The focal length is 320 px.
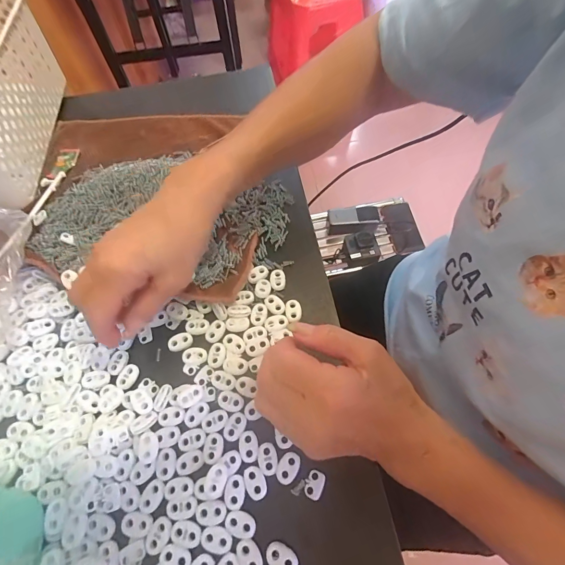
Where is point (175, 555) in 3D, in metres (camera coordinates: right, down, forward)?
(-0.076, 0.194, 0.229)

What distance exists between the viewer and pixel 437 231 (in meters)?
0.828

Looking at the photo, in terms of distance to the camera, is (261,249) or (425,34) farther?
(261,249)

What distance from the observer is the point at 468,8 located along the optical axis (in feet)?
0.732

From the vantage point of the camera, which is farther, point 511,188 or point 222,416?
point 222,416

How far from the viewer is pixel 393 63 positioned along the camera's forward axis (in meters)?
0.275

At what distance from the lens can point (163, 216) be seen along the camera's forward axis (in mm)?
232

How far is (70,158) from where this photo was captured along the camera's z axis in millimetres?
412

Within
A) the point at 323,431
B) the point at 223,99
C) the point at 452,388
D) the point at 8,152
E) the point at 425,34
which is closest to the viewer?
the point at 323,431

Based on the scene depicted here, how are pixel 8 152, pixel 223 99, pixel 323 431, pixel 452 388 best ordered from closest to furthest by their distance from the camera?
pixel 323 431
pixel 452 388
pixel 8 152
pixel 223 99

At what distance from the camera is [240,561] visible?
22.7 centimetres

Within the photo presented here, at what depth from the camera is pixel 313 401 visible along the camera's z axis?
0.205m

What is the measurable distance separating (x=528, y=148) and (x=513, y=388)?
165 mm

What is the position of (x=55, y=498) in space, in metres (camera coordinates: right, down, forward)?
(-0.173, 0.165, 0.245)

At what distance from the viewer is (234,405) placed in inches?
10.75

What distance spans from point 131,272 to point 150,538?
0.638 feet

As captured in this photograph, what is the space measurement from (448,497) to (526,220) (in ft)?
0.624

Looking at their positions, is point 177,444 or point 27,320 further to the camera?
point 27,320

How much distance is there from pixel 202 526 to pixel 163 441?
6.8 centimetres

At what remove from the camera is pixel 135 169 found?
1.229 ft

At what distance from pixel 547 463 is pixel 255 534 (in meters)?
0.204

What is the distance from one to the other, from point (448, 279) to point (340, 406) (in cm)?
17.1

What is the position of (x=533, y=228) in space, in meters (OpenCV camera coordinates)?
(0.162, -0.035, 0.209)
